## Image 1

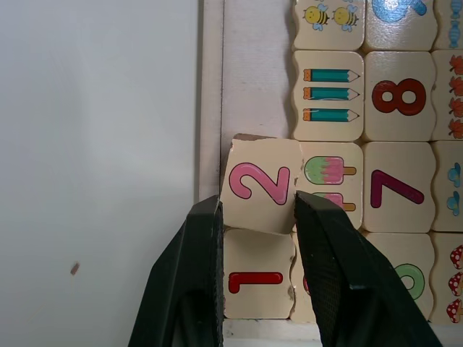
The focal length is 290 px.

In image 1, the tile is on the right.
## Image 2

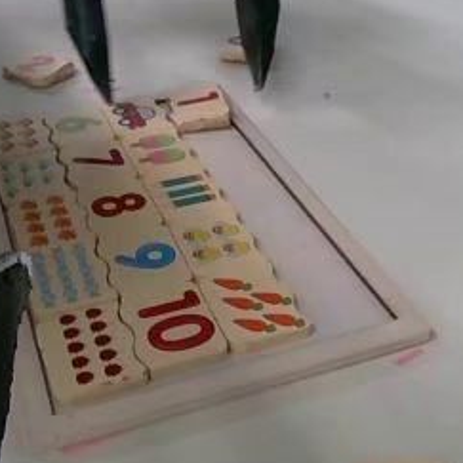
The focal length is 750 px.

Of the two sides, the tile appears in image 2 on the left.
